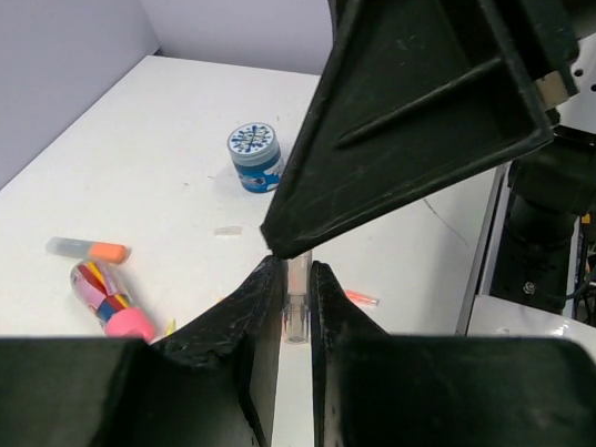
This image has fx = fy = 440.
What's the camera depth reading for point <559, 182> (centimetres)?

~36.7 cm

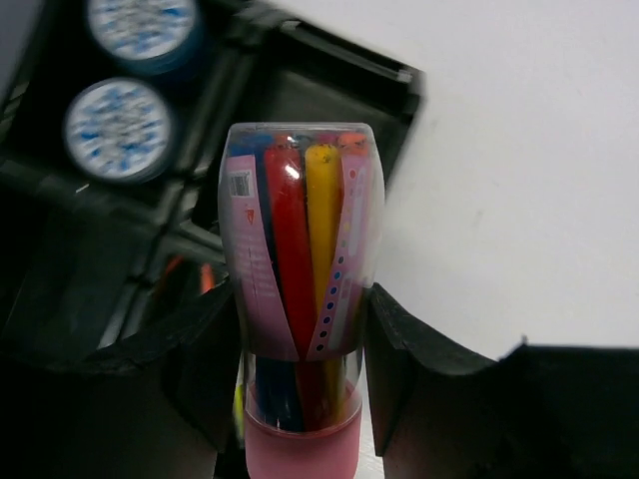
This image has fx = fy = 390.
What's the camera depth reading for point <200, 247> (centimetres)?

~24.5 cm

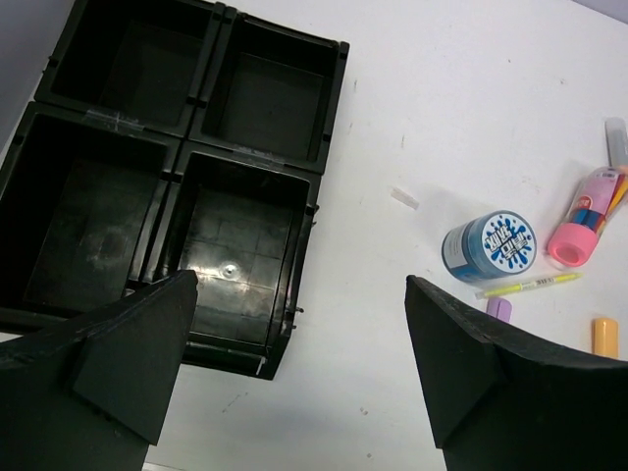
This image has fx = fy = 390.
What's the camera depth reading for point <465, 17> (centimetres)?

~50.7 cm

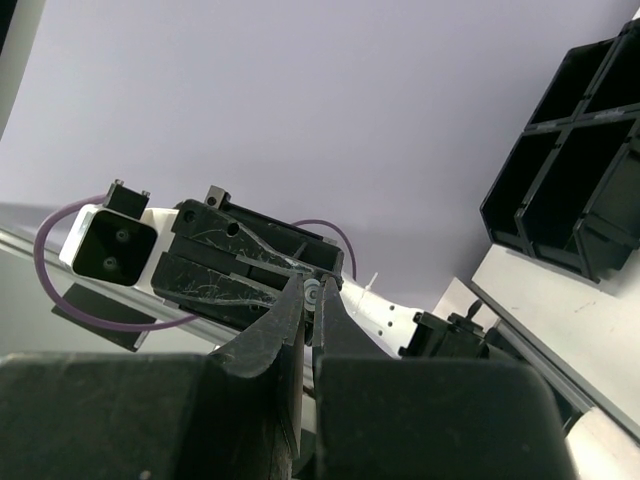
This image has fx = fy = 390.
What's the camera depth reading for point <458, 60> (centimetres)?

~68.2 cm

